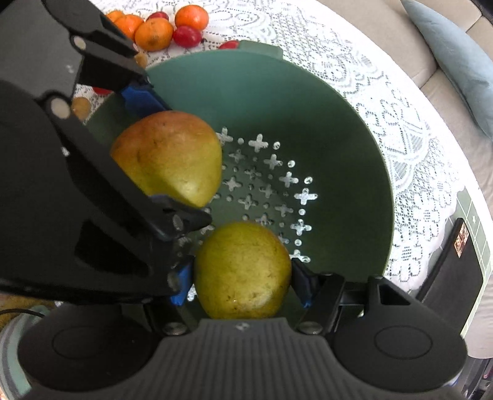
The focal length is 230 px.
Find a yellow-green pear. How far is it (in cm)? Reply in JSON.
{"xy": [243, 271], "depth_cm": 10.9}
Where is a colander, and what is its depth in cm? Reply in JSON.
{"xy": [323, 102], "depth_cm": 13.9}
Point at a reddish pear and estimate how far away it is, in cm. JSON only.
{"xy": [168, 157], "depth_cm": 10.1}
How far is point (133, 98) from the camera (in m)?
0.108
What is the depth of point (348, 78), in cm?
24.7
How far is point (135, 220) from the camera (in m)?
0.071
